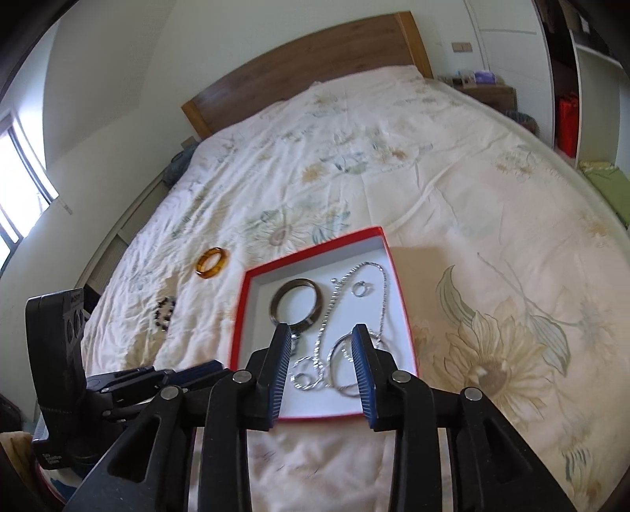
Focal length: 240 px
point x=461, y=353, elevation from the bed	0 cm
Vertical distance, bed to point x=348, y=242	3 cm
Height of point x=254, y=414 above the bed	18 cm
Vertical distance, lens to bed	24 cm
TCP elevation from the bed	13 cm
